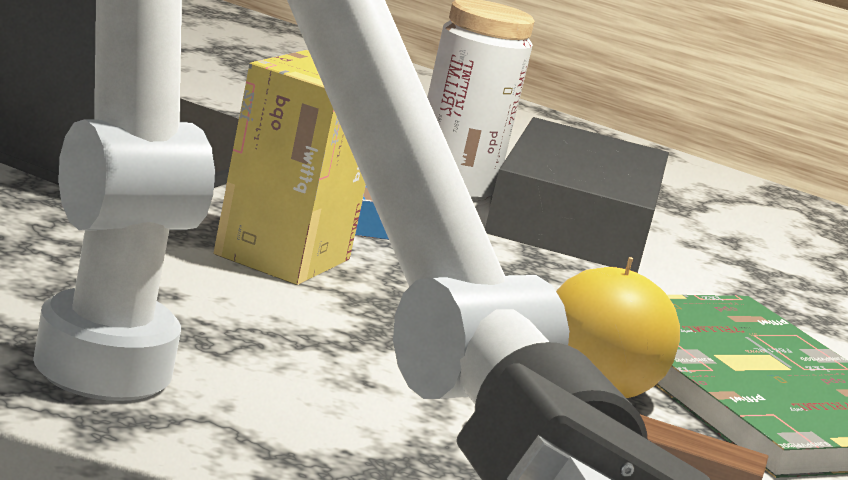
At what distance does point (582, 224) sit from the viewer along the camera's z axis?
4.046 feet

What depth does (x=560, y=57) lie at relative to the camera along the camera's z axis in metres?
1.66

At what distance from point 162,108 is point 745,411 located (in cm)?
37.6

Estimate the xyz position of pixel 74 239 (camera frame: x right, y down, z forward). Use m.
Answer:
(-0.214, 0.000, 1.057)

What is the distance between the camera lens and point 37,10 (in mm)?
1110

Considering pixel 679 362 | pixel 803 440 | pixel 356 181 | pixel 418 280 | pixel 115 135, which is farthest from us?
pixel 356 181

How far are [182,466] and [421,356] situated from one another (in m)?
0.13

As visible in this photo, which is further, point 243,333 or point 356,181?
point 356,181

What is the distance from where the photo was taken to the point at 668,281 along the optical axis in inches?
48.66

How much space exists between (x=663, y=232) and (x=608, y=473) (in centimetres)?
76.0

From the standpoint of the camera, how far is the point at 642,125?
1.64m

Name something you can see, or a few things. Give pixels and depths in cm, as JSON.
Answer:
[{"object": "jar", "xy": [480, 86], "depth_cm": 128.1}]

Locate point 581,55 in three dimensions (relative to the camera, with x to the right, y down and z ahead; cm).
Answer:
(15.1, -17.6, 165.1)

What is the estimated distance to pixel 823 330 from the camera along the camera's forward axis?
120.7 centimetres

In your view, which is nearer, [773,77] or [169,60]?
[169,60]

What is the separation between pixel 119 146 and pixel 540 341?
234 mm

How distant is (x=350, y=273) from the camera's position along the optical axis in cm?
110.7

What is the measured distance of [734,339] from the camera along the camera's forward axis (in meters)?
1.09
